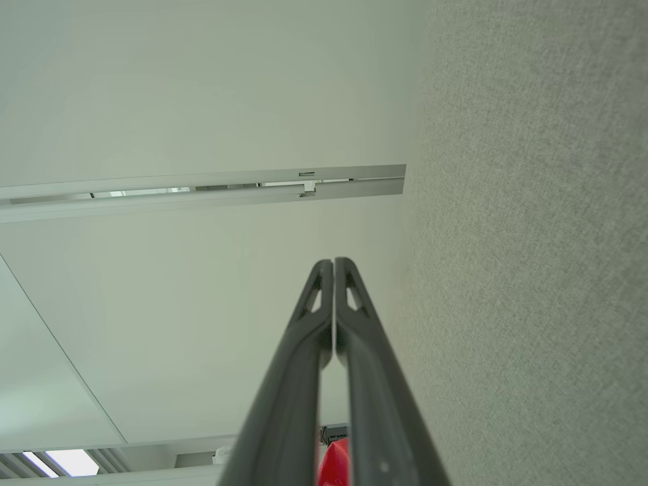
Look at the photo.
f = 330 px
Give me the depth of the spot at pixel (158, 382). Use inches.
43.6

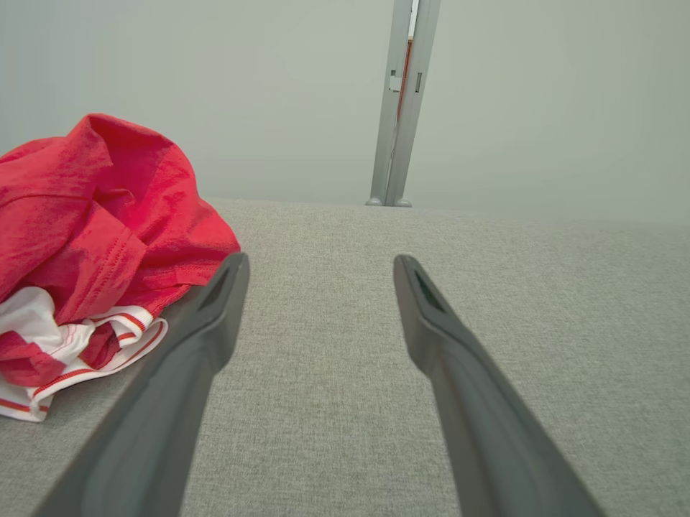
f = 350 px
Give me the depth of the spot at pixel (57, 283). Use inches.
7.6

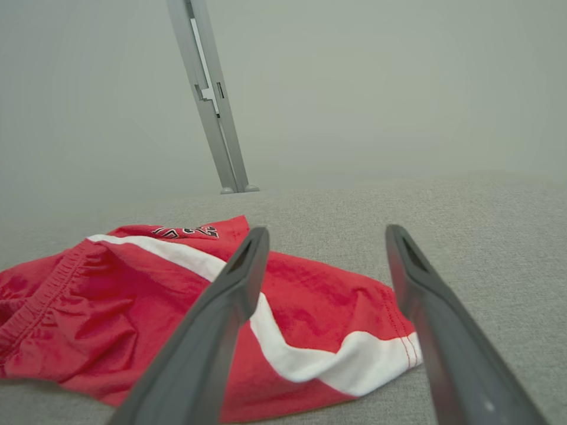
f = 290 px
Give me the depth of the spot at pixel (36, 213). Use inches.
35.8

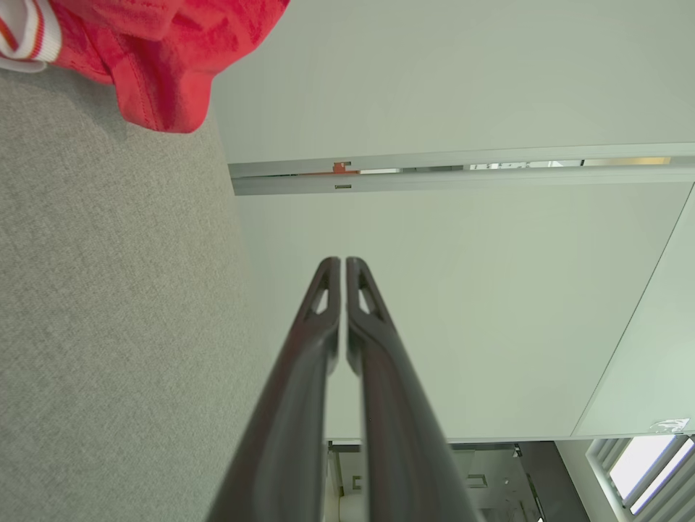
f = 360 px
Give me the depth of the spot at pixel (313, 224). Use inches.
31.7

